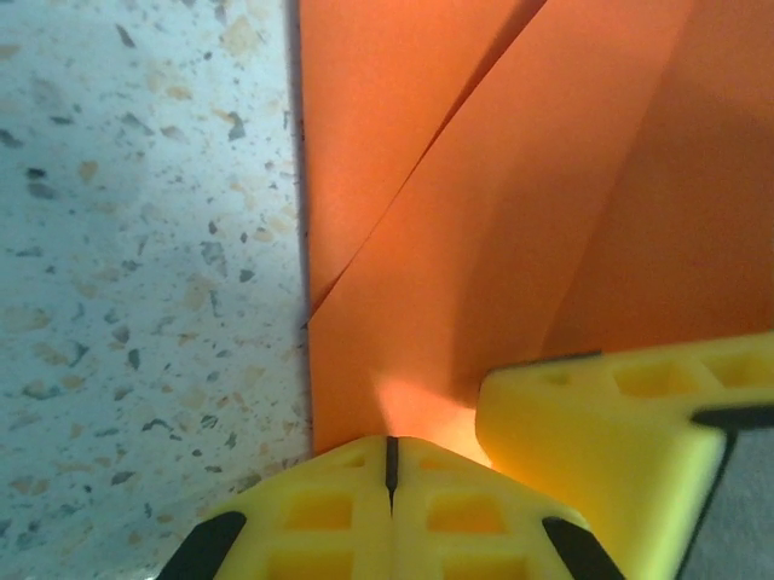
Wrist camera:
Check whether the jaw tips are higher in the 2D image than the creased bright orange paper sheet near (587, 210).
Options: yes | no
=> no
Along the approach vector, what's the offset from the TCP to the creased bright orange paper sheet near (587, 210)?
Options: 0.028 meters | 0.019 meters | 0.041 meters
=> 0.041 meters
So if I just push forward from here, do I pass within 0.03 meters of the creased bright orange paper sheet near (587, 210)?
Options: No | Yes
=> No
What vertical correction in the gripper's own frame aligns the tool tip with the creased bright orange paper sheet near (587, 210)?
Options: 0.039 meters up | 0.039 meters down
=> 0.039 meters up
